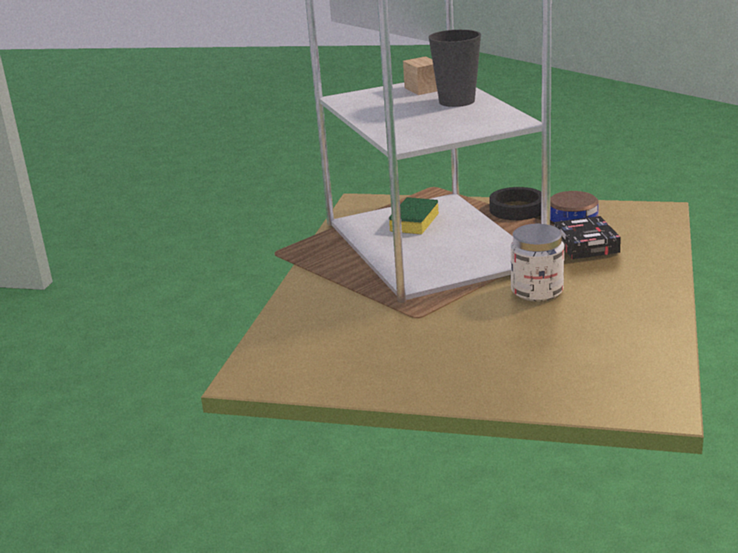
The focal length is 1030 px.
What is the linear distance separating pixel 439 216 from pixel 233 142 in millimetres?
3148

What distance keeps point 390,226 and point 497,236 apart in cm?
18.1

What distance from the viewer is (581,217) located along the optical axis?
1.726 metres

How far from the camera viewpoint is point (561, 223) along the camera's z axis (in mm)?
1685

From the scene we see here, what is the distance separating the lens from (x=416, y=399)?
130.5 cm

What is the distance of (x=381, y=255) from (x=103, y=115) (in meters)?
4.020

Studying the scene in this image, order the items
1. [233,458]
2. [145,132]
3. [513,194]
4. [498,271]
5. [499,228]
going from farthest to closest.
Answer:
[145,132] > [233,458] > [513,194] > [499,228] > [498,271]

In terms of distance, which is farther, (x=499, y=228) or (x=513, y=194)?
(x=513, y=194)

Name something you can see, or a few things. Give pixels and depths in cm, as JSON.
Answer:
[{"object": "sponge", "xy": [416, 214], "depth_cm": 174.0}]

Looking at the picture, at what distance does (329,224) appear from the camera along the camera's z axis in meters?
1.817

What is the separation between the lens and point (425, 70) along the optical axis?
1.680 metres

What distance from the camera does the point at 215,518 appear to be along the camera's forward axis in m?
2.371

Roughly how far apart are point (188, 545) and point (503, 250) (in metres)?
1.092

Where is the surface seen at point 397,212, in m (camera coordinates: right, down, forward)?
(0.041, -0.091, 1.473)

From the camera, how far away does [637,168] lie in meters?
4.150

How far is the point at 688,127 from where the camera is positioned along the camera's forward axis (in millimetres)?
4540

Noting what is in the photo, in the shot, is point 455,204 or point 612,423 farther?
point 455,204

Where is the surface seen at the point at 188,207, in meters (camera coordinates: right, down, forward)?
(-0.720, -0.277, 4.118)
